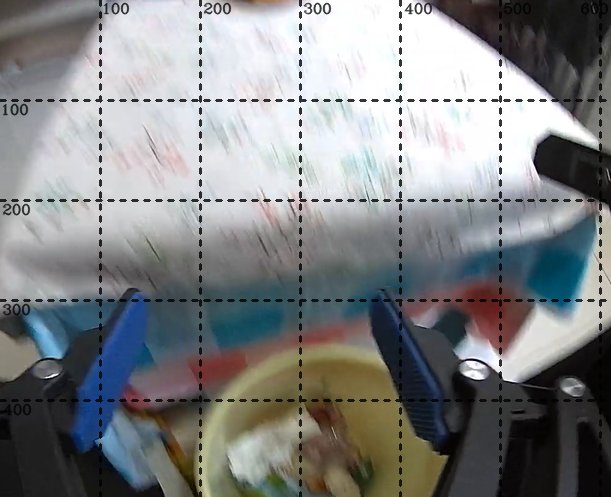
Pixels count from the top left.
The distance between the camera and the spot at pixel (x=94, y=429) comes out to 7 cm.
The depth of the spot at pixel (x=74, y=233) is 18 cm.
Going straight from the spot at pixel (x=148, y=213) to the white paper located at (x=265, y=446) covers 30 cm.
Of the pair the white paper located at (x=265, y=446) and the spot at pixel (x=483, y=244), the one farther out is the white paper located at (x=265, y=446).
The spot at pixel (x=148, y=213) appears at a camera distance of 19 cm.
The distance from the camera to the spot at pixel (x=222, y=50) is 34 cm.
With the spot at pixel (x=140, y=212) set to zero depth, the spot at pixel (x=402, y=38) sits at 19 cm.
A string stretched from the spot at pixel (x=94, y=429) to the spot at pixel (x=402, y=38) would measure 45 cm.
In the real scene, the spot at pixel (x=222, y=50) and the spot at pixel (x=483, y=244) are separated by 30 cm, point to point.
